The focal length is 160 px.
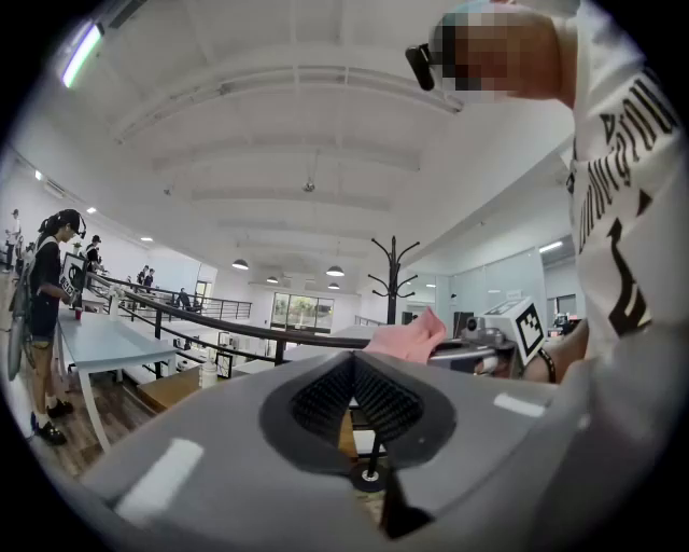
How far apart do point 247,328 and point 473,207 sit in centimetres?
223.8

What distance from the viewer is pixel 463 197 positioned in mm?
1358

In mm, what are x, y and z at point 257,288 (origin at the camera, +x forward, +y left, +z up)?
(7227, 4329, -734)

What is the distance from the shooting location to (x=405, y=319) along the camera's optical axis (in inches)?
106.92

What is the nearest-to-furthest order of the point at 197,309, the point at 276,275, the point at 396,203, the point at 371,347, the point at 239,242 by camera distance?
1. the point at 371,347
2. the point at 396,203
3. the point at 197,309
4. the point at 239,242
5. the point at 276,275

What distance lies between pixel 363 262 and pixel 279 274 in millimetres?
3945

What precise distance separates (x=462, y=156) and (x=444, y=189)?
44.7 cm

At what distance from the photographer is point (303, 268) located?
286.65 inches

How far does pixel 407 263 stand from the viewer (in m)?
2.88

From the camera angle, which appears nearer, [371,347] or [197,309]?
[371,347]

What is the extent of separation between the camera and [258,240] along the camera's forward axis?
18.452 feet

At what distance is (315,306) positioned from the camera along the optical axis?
24.555ft

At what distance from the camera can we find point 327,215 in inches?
165.37

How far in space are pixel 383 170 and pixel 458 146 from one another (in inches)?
58.76

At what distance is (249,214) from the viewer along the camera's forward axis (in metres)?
4.21

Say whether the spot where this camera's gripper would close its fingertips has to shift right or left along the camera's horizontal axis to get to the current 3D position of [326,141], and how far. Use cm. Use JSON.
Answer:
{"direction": "left", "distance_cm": 34.3}

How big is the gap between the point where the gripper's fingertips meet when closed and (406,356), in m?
0.09

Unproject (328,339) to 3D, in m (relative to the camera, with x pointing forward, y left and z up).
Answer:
(1.208, 0.146, -0.514)

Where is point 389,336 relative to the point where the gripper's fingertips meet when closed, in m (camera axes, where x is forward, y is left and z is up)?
(0.091, -0.046, -0.030)

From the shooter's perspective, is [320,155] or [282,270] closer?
[320,155]

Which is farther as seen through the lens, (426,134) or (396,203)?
(396,203)

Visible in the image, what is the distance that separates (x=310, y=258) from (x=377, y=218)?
3339mm

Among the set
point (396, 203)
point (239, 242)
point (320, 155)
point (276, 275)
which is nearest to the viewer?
point (320, 155)

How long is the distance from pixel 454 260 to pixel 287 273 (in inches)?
259.12

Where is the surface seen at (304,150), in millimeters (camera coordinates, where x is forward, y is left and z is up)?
(2231, 709, 2004)

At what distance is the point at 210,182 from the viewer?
291.6 cm

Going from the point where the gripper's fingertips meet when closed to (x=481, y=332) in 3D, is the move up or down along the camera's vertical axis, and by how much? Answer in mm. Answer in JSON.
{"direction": "down", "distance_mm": 25}
